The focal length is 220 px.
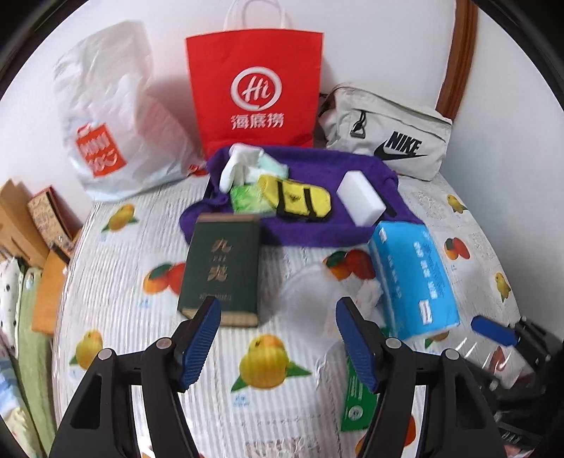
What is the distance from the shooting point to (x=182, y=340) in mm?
77

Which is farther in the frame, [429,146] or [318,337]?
[429,146]

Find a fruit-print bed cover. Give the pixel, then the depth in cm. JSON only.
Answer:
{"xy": [106, 281], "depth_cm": 25.1}

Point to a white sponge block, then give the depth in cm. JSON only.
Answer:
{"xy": [360, 197], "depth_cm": 30.1}

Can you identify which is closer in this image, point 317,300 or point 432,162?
point 317,300

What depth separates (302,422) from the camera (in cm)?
17.0

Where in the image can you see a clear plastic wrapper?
(311,299)

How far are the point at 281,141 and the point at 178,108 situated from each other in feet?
0.839

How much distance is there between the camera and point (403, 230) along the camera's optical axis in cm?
25.5

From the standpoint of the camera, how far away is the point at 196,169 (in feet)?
1.305

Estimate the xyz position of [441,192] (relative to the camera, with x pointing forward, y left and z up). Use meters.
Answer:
(0.424, -0.417, 0.134)

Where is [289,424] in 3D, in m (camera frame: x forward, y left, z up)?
(0.169, -0.011, -0.189)

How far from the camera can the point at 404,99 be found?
345 mm

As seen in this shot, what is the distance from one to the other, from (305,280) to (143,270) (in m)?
0.229

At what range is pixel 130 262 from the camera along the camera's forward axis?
273 mm

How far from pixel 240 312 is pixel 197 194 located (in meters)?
0.255

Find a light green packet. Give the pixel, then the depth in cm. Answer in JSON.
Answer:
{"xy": [247, 202], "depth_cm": 31.2}

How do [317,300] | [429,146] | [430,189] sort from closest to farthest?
[317,300] < [429,146] < [430,189]

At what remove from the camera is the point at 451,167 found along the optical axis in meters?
0.529

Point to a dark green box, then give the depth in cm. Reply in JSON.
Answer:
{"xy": [219, 272], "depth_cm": 20.6}

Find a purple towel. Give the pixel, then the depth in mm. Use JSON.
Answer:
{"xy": [316, 231], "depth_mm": 282}

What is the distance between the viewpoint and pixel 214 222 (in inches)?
9.57

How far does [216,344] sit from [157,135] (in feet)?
1.074
